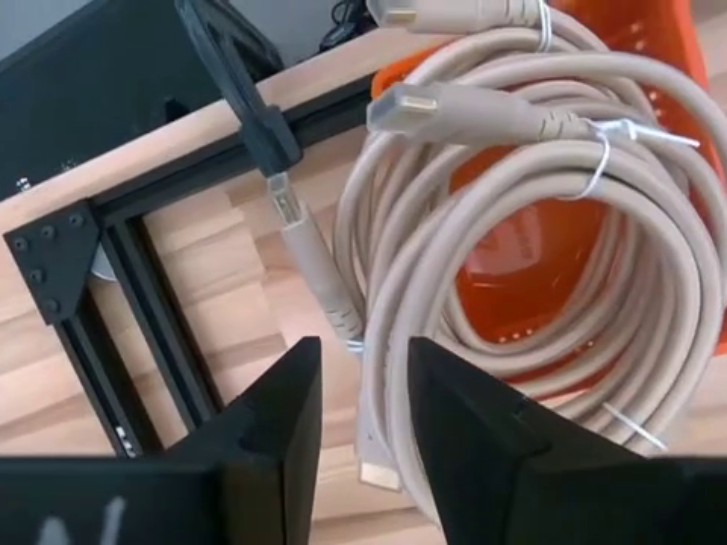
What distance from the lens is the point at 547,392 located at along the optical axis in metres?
0.197

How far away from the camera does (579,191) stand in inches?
5.35

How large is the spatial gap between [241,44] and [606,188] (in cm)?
21.3

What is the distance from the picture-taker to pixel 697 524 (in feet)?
0.127

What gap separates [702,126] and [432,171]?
99mm

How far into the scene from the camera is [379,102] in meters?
0.116

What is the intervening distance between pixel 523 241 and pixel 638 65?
0.120m

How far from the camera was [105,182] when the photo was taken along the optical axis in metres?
0.280

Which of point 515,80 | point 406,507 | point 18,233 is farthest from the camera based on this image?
point 406,507

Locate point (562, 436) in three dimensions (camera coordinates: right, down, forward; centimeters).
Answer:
(2.6, 2.1, 6.5)

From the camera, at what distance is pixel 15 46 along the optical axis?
1.066 meters

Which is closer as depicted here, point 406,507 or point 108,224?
point 108,224

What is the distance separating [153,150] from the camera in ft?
0.902

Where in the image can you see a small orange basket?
(562, 295)

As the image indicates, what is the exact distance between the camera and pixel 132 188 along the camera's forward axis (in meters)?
0.265

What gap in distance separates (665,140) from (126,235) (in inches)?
10.11

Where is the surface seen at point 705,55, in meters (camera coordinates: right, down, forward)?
(0.163, -0.104, 0.249)

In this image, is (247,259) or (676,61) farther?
(247,259)
